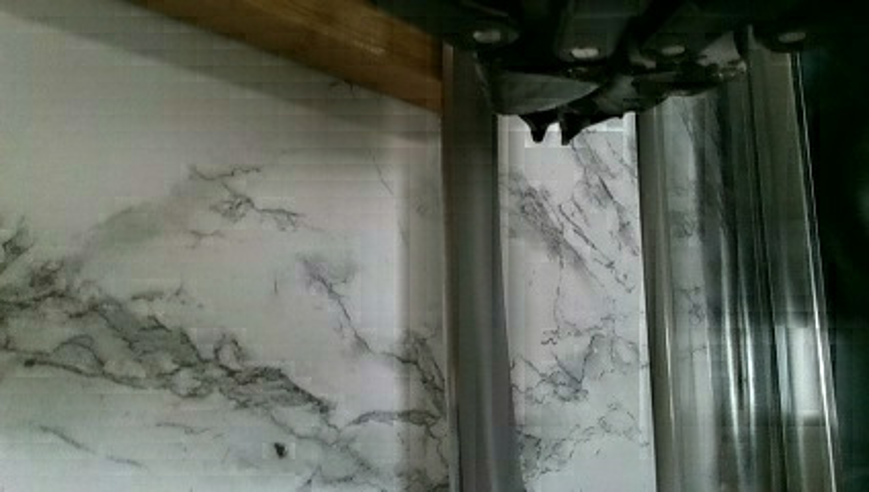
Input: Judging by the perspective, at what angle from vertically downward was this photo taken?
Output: 39°
